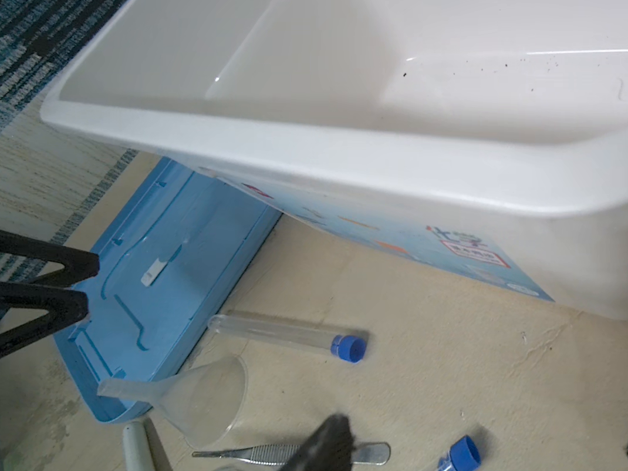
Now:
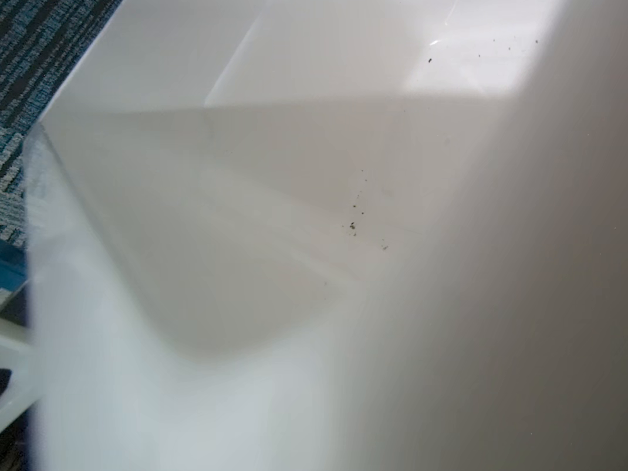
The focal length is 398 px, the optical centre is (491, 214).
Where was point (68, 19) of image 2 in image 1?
out of view
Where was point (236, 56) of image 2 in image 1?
out of view
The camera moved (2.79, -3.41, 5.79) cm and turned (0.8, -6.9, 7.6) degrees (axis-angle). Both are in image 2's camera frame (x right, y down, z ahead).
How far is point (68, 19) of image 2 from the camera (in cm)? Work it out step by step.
Match in image 1: out of view, so can't triangulate
Estimated depth ≈ 51.3 cm
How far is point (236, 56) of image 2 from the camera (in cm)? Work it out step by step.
Match in image 1: out of view, so can't triangulate
Estimated depth ≈ 26.4 cm
